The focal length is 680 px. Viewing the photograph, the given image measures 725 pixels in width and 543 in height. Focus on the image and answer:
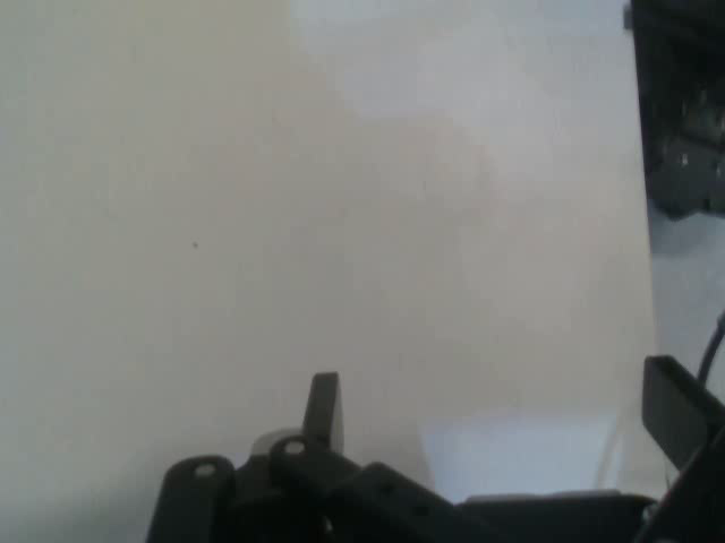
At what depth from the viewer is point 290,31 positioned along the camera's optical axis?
323mm

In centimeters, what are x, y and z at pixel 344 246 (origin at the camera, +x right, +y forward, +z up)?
(-0.9, 32.1, 1.2)

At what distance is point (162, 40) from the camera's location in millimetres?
314

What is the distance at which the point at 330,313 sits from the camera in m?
0.319

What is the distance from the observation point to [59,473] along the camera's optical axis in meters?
0.299

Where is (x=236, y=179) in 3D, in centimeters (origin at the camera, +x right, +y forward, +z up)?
(-5.9, 31.6, 4.2)

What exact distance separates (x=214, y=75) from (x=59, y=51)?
0.222 feet

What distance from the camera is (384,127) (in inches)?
12.87

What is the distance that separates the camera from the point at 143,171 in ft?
1.017

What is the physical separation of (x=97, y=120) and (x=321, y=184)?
0.103m

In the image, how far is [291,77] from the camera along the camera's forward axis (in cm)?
32.2

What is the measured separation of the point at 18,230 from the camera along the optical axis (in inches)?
11.86

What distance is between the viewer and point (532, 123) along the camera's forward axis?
0.338 m

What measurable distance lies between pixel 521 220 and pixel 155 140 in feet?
0.576

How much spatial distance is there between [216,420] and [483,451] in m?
0.125

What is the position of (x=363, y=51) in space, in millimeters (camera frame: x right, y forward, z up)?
(0, 327, 105)

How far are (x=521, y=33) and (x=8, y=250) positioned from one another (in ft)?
0.848

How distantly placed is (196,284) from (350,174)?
8.8 centimetres
